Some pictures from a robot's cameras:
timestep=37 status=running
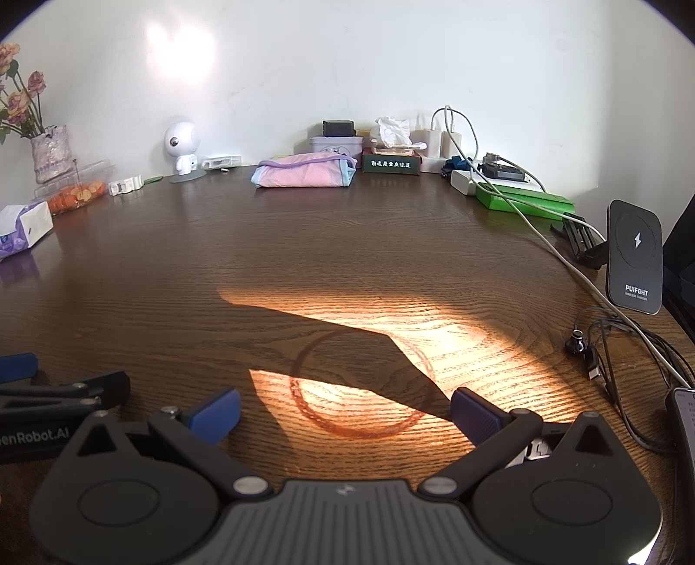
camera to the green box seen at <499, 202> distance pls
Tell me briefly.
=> It's about 0.383 m away.
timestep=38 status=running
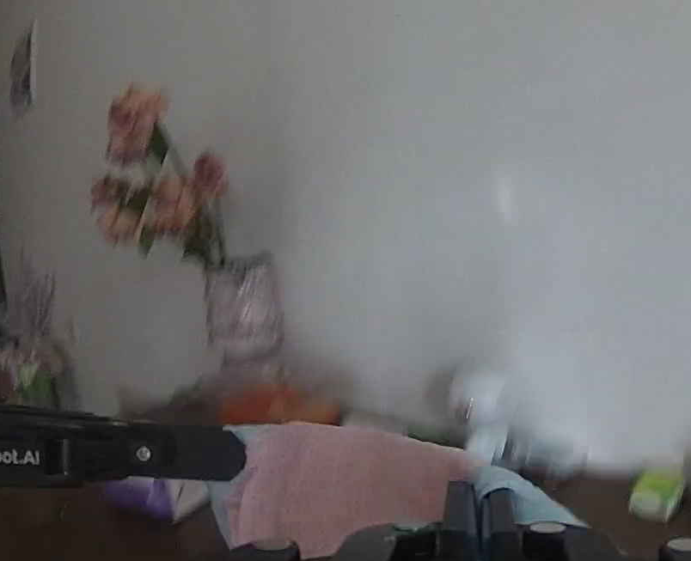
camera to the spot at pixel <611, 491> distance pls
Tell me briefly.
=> That's 0.619 m.
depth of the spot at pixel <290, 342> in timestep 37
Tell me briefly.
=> It's roughly 0.192 m from the lens.
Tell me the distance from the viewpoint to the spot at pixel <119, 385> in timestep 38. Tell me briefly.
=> The camera is 1.805 m from the spot at pixel <119, 385> in timestep 38.
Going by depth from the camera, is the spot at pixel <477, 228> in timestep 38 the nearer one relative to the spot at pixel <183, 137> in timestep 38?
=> yes
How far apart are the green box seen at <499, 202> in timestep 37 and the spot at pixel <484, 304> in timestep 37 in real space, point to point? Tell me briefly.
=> approx 0.242 m
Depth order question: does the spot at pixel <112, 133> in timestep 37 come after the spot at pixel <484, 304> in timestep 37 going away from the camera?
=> yes
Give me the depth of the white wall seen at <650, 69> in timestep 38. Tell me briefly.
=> The white wall seen at <650, 69> in timestep 38 sits about 0.579 m away.
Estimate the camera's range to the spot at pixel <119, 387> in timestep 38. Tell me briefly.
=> Close to 1.808 m.
